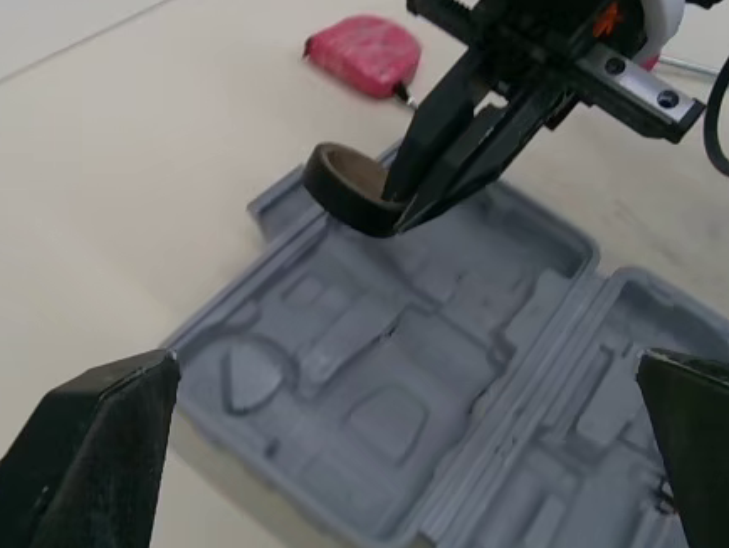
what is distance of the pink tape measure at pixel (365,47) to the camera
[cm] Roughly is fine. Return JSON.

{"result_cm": 41}

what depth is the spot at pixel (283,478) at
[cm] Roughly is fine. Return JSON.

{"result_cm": 23}

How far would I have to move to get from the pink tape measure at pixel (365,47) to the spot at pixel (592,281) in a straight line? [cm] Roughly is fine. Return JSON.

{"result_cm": 20}

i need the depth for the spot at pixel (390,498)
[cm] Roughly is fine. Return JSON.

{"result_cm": 25}

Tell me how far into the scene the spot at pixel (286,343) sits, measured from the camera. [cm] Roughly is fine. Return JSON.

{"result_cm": 27}

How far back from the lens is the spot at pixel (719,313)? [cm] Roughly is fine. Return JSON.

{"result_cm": 35}

